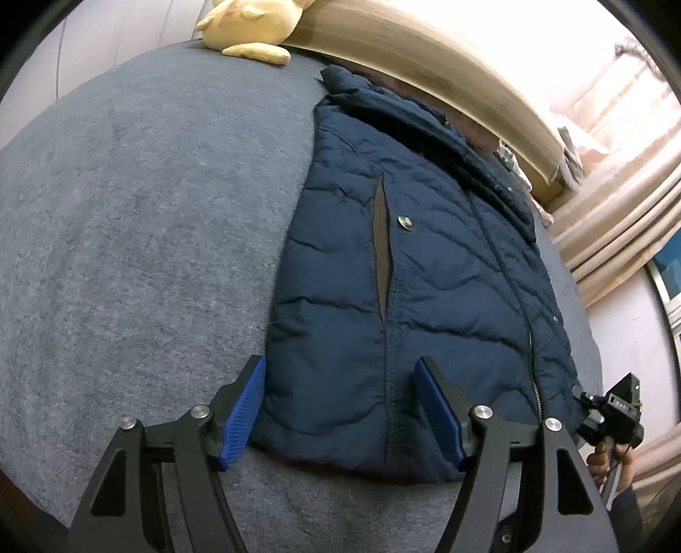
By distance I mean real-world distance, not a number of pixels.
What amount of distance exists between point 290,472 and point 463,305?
0.465ft

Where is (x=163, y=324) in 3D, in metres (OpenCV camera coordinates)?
(-0.073, 0.014, 0.091)

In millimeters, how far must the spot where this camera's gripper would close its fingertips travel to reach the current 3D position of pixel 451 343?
68

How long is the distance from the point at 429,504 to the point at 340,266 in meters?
0.143

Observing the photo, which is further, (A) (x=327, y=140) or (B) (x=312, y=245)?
(A) (x=327, y=140)

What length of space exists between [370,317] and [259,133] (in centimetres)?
17.5

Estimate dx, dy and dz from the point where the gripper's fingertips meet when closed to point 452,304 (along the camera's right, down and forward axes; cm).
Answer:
(7.2, -2.6, 2.5)

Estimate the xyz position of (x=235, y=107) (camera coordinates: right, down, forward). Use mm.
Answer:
(-97, -174, 190)

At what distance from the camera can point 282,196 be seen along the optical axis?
15.7cm

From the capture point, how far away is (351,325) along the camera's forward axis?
0.121 m

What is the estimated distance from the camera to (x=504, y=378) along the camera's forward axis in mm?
147

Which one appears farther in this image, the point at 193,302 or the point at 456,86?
the point at 456,86

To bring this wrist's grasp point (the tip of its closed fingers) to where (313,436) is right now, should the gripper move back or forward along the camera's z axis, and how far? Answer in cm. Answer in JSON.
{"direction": "back", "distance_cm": 4.0}

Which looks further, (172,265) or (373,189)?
(373,189)

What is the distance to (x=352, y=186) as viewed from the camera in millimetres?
179

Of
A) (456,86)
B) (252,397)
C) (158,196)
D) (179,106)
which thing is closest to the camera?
(252,397)

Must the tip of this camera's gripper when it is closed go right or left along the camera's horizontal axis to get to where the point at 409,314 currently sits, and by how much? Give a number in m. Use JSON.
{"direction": "right", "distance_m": 0.038}

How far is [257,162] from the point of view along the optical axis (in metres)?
0.164

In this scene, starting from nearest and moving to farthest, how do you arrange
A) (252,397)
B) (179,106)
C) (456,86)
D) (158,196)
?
(252,397) < (158,196) < (179,106) < (456,86)

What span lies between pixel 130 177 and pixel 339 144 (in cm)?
16.8

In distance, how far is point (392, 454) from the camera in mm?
97

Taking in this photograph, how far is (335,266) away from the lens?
0.444 feet

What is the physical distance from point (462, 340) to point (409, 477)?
8.7 centimetres

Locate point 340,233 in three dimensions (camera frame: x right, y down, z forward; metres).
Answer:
(0.001, -0.033, 0.150)

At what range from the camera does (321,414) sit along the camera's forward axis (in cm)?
9.5

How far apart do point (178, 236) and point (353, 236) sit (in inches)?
3.85

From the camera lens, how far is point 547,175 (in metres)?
0.614
